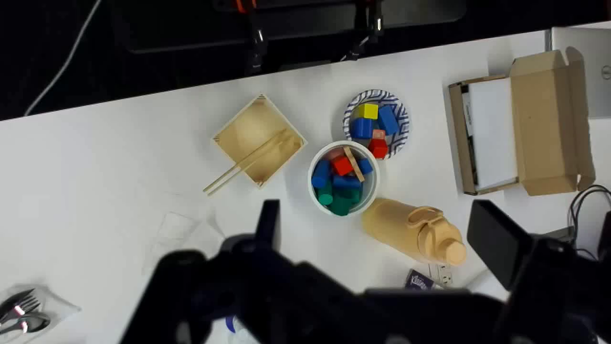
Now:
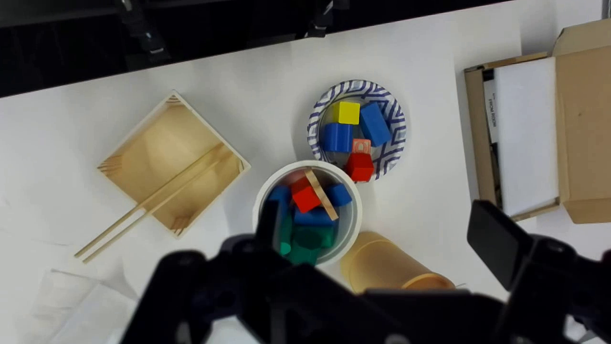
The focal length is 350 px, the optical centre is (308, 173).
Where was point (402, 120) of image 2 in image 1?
[406, 117]
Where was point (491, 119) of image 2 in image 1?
[468, 119]
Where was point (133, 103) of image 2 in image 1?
[229, 101]
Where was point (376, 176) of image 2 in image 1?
[388, 155]
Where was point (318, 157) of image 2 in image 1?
[350, 140]
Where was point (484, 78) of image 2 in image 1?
[462, 91]
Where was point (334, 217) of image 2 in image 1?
[362, 179]
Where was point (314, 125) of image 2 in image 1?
[347, 118]
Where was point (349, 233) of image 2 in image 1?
[370, 194]
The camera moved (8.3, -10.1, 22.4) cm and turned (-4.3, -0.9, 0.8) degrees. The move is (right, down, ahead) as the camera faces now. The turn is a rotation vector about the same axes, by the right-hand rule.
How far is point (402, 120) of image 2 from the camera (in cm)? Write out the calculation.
Match in image 1: (406, 117)
Lens distortion: small
Corrected for the turn = (406, 117) rotated by (4.3, 0.9, -0.8) degrees = (413, 88)
Shift in y = 88 - 120 = -32 px
Pixels from centre = 88 - 173 = -85 px
Depth = (focal length · move down - pixels from centre · move ahead) / shift = (350 · (-10.1) - (-85) · 22.4) / (-32) = (-3535 - (-1904)) / (-32) = -1631 / (-32) = 51.0 cm
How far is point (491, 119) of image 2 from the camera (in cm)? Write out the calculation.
Match in image 1: (468, 119)
Lens distortion: small
Corrected for the turn = (468, 119) rotated by (4.3, 0.9, -0.8) degrees = (476, 89)
Shift in y = 89 - 119 = -30 px
Pixels from centre = 89 - 173 = -84 px
Depth = (focal length · move down - pixels from centre · move ahead) / shift = (350 · (-10.1) - (-84) · 22.4) / (-30) = (-3535 - (-1881.6)) / (-30) = -1653.4 / (-30) = 55.1 cm
